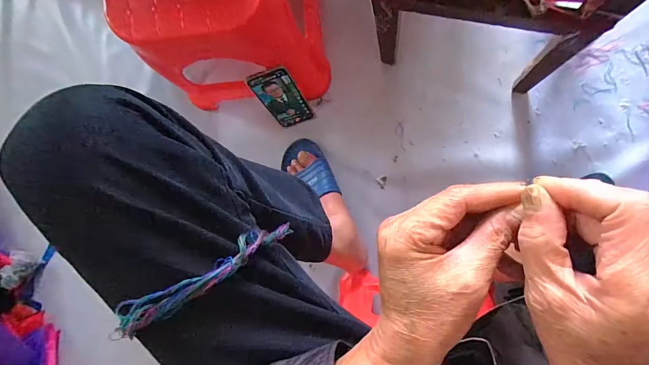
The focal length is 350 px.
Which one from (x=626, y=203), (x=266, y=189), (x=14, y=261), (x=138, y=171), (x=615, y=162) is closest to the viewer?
(x=626, y=203)

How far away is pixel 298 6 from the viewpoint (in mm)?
637

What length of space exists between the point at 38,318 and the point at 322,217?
0.83 metres

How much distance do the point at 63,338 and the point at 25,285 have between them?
160 mm

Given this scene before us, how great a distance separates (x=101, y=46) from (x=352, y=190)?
2.185 ft

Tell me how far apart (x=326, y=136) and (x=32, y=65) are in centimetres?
75.6

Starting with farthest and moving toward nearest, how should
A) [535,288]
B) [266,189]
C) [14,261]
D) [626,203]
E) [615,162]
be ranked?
[14,261]
[615,162]
[266,189]
[535,288]
[626,203]

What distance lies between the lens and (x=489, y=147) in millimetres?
677

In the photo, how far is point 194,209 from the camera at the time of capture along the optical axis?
0.955 feet

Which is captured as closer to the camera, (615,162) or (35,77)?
(615,162)

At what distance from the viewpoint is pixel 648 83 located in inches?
24.25

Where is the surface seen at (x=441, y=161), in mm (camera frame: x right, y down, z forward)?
(241, -43, 700)

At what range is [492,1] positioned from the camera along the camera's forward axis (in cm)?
43.7

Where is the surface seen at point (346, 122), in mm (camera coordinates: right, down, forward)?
(49, -125, 740)

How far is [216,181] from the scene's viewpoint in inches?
12.52

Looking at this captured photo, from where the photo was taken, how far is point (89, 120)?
0.27 metres

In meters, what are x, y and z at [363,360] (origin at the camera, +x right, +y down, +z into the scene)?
(0.028, 0.124, 0.239)

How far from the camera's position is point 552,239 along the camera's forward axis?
7.11 inches

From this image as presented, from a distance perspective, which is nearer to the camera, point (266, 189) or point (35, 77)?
point (266, 189)

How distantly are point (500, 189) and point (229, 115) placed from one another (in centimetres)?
69.5

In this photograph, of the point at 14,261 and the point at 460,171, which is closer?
the point at 460,171

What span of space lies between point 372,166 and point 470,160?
0.20 meters

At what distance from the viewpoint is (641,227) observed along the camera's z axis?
0.481 ft
